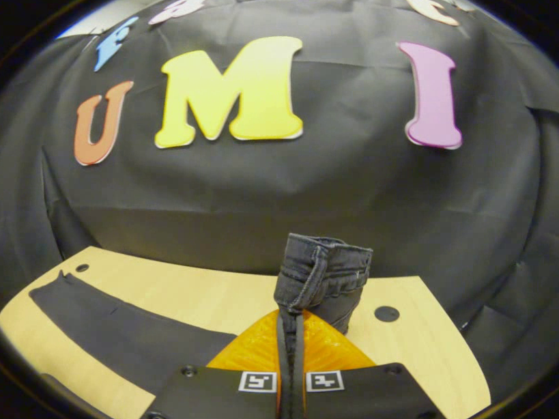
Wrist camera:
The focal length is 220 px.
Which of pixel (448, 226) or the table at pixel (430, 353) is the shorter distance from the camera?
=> the table at pixel (430, 353)
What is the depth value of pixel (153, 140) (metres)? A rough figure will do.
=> 0.46 m
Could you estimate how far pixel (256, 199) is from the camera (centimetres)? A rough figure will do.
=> 46 cm
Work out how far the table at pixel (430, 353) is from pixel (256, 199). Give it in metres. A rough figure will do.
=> 0.47 m
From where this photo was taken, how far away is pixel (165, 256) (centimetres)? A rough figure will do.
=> 56 cm
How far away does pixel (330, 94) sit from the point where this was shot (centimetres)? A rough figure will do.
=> 37 cm
